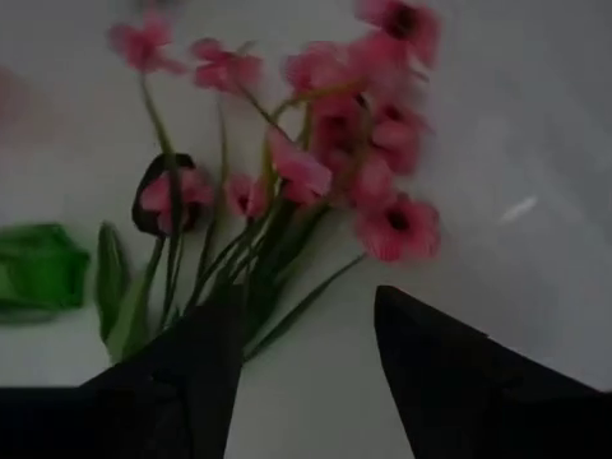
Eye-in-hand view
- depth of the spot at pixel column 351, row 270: 213 mm
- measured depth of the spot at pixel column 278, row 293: 222 mm
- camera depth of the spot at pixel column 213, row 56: 236 mm
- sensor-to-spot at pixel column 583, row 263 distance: 186 mm
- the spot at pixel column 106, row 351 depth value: 250 mm
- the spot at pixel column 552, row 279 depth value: 189 mm
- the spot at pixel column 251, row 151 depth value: 228 mm
